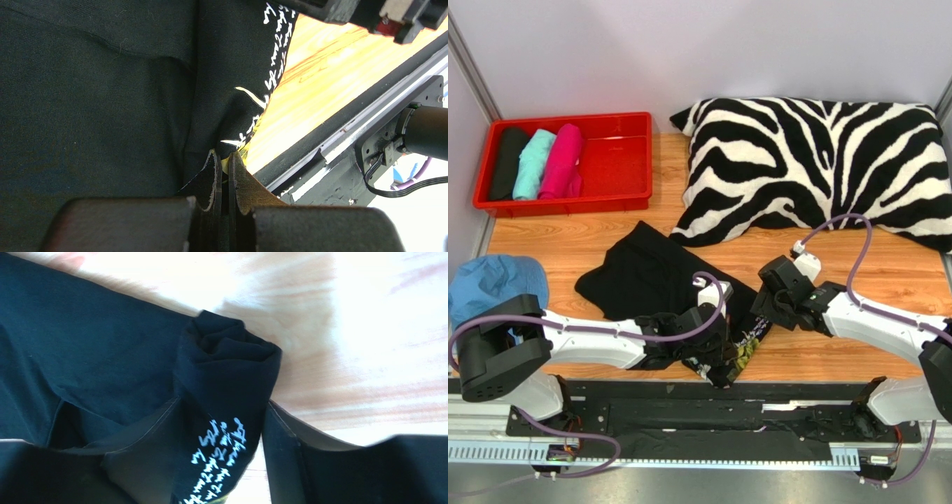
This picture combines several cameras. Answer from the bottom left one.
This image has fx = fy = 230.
**sideways offset the shirt seen at (231, 365) vs gripper**
My estimate is 6 mm to the right.

**I want to know how far the shirt seen at (231, 365) is from the camera.**
Somewhere near 118 mm.

